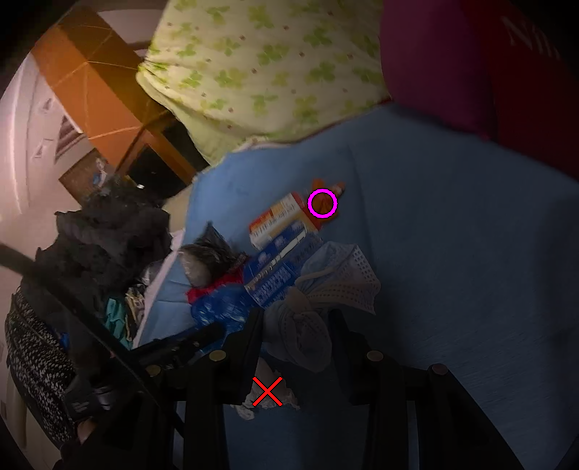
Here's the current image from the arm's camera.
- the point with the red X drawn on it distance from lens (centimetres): 15.0
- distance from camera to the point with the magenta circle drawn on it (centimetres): 28.5
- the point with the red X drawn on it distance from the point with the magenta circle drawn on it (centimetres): 22.8
